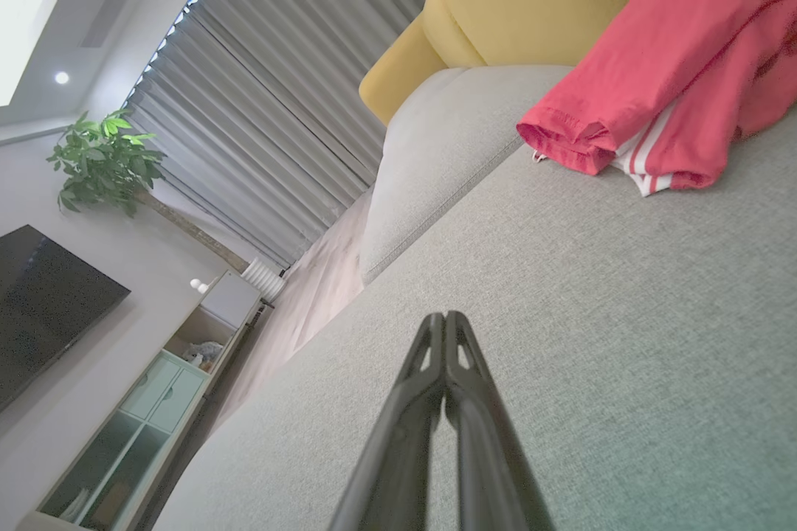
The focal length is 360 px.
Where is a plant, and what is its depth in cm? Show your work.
Location: (105, 158)
Endpoints: (71, 210), (128, 133)
Apparent span = sqrt((128 - 71)^2 + (210 - 133)^2) = 96 px
Real span: about 72.5 cm
Depth = focal length * real span / apparent span = 360 * 72.5 / 96 = 271.9 cm
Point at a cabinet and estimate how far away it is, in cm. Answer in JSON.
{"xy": [161, 399], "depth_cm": 198.3}
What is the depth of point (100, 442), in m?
1.73
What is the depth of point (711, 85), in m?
0.18
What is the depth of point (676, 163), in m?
0.18
